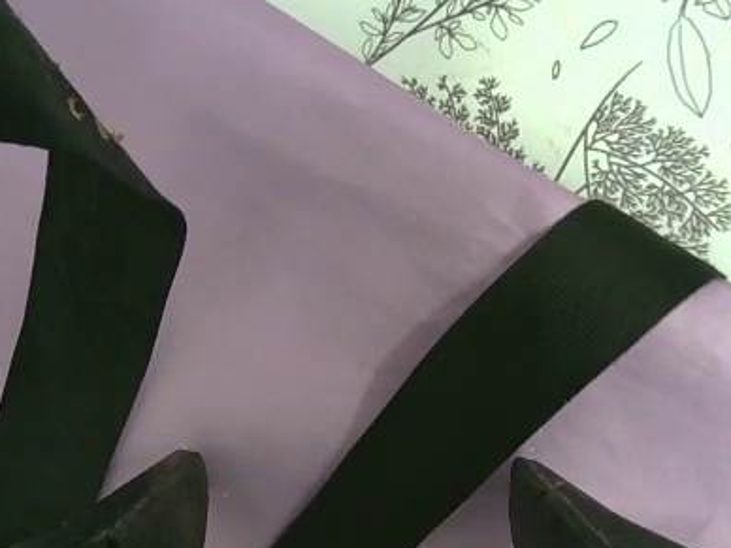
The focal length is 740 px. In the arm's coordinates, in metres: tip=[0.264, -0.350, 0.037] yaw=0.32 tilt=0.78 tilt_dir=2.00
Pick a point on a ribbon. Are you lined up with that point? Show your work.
Ribbon: at (509, 364)
Where the gripper would land if lowered vertically: (359, 461)
Offset right in the image ≈ 0.031 m
Offset up in the image ≈ 0.021 m
Image right, in the arm's axes = (cos(yaw), sin(yaw)) = (cos(0.32), sin(0.32)) = (0.949, 0.315)
Image up, in the arm's axes = (-sin(yaw), cos(yaw)) = (-0.315, 0.949)
Move = offset right × image right + offset up × image up = 0.031 × (0.949, 0.315) + 0.021 × (-0.315, 0.949) = (0.023, 0.030) m
Goal = tip + move = (0.264, -0.350) + (0.023, 0.030) = (0.287, -0.320) m
Distance to move = √(0.023² + 0.030²) = 0.038 m
Lined up (within 0.02 m)? 0.038 ≥ 0.02, so no
